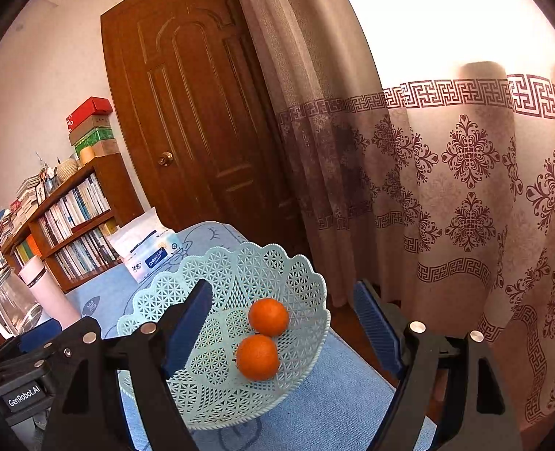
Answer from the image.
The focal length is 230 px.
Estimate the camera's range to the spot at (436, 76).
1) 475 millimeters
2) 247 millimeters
2)
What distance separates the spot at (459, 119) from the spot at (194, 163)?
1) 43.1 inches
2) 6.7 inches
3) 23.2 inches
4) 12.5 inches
1)
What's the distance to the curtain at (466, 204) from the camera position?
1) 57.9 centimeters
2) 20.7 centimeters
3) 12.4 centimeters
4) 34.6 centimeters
4)
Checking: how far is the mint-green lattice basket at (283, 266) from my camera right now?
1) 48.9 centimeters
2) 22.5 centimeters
2)
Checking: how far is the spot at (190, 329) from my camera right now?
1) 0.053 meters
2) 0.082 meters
2)
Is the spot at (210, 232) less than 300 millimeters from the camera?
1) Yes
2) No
2)
